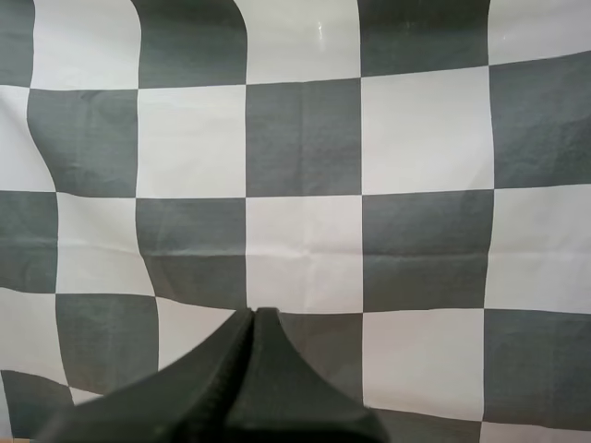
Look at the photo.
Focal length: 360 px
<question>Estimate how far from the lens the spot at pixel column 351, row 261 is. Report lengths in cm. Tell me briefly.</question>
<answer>Roughly 46.3 cm.</answer>
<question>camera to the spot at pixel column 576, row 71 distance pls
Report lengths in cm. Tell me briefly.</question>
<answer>Close to 41.4 cm.</answer>
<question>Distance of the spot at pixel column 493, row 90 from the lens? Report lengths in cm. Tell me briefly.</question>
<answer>About 43.2 cm from the camera.</answer>
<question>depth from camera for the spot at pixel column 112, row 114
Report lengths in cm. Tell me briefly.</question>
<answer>50.0 cm or so.</answer>
